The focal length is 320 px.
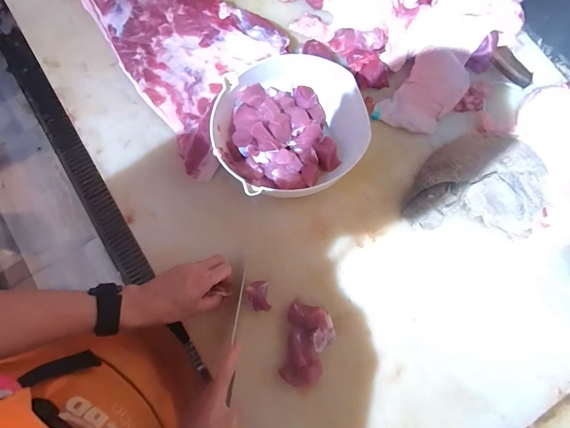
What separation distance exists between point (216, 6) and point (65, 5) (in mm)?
324

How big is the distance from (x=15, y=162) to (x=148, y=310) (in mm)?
1503

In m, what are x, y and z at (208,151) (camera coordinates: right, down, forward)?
(-0.124, -0.101, 0.523)

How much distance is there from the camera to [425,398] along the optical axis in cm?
48.9

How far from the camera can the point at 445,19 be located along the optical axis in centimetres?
55.4

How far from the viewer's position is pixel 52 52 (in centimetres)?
59.2

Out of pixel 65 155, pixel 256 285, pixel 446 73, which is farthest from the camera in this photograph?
pixel 65 155

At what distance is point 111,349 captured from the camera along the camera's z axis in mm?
467

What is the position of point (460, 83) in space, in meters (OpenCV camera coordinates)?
(0.297, -0.220, 0.543)

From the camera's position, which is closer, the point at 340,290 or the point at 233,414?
the point at 233,414

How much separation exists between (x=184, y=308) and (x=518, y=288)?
0.529m

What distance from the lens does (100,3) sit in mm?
565

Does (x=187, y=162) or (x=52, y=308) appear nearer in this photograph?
(x=52, y=308)

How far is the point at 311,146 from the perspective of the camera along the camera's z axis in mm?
521

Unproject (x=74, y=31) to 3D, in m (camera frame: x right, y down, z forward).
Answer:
(-0.400, -0.347, 0.612)

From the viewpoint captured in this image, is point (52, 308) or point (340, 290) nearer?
point (52, 308)

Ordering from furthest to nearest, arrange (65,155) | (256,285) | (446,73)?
(65,155), (446,73), (256,285)

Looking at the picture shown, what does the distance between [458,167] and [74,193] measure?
151.0cm

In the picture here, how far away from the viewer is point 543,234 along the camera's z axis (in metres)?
0.542

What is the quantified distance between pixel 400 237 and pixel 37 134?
1706 mm

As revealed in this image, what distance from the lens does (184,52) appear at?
558 millimetres

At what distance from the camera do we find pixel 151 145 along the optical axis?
56.4cm

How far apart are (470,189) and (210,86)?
17.95 inches
